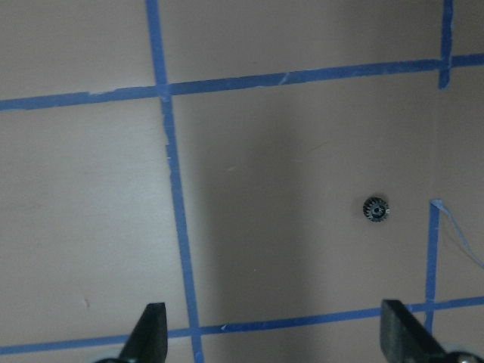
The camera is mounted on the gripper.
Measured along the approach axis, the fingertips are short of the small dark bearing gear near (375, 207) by 17.3 centimeters.
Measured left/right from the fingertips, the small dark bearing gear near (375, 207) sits 11.0 centimeters to the right.
